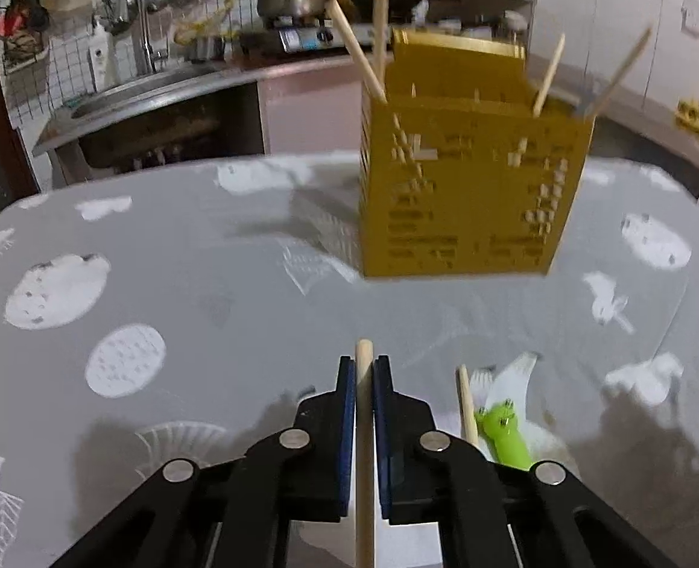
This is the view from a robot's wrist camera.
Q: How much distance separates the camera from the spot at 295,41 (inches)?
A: 36 in.
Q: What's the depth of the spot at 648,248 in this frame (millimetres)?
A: 295 mm.
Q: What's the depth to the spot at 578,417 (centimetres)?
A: 18 cm.
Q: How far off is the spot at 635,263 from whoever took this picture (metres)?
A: 0.28 m.
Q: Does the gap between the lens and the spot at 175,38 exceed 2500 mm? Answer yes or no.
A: No.
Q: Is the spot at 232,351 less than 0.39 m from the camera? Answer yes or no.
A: Yes.
